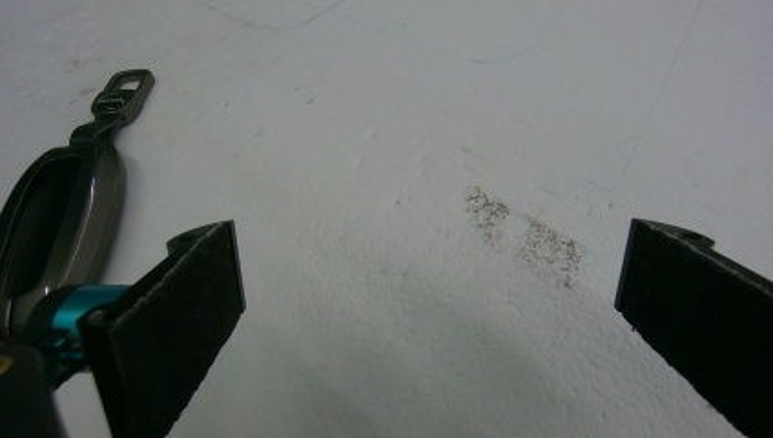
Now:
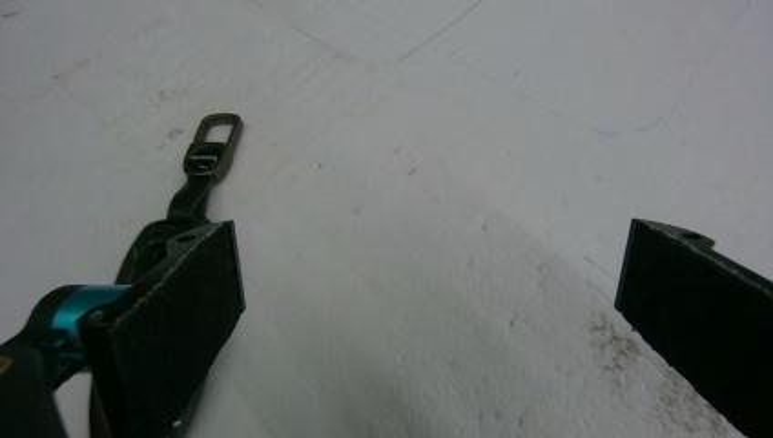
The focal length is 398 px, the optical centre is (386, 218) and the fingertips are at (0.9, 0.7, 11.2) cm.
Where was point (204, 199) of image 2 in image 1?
[112, 132]
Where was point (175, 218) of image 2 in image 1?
[78, 143]
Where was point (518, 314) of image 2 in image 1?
[403, 195]
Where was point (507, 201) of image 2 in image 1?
[395, 115]
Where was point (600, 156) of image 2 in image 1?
[476, 78]
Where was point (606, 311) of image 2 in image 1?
[480, 184]
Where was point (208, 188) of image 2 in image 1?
[116, 125]
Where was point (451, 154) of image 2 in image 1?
[346, 86]
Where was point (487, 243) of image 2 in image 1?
[376, 146]
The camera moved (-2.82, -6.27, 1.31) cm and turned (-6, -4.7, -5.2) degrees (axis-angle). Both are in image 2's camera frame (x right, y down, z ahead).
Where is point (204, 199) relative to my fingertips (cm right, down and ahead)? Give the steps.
Same point in image 1: (112, 132)
Lens distortion: small
Corrected for the turn = (112, 132) rotated by (6, 4.7, 5.2) degrees = (161, 70)
Shift in y = 70 - 199 = -129 px
Pixels from centre = 70 - 218 = -148 px
Depth = (focal length * move down - pixels from centre * move ahead) / shift = (398 * (-6.27) - (-148) * 1.31) / (-129) = (-2495.46 - (-193.88)) / (-129) = -2301.58 / (-129) = 17.8 cm
Right of the camera = (x - centre x) * depth / focal length = (204 - 386) * 17.8 / 398 = -8.1 cm
Down from the camera = (y - centre y) * depth / focal length = (199 - 218) * 17.8 / 398 = -0.8 cm
Offset = (right, down, depth) - fingertips = (-8.1, -0.8, 17.8) - (0.9, 0.7, 11.2) = (-9.0, -1.5, 6.6) cm
Is that point where the fingertips would close? no
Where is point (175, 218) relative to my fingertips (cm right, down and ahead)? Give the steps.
Same point in image 1: (78, 143)
Lens distortion: small
Corrected for the turn = (78, 143) rotated by (6, 4.7, 5.2) degrees = (129, 79)
Shift in y = 79 - 218 = -139 px
Pixels from centre = 79 - 218 = -139 px
Depth = (focal length * move down - pixels from centre * move ahead) / shift = (398 * (-6.27) - (-139) * 1.31) / (-139) = (-2495.46 - (-182.09)) / (-139) = -2313.37 / (-139) = 16.6 cm
Right of the camera = (x - centre x) * depth / focal length = (175 - 386) * 16.6 / 398 = -8.8 cm
Down from the camera = (y - centre y) * depth / focal length = (218 - 218) * 16.6 / 398 = 0.0 cm
Offset = (right, down, depth) - fingertips = (-8.8, 0.0, 16.6) - (0.9, 0.7, 11.2) = (-9.7, -0.7, 5.4) cm
Is that point where the fingertips would close? no
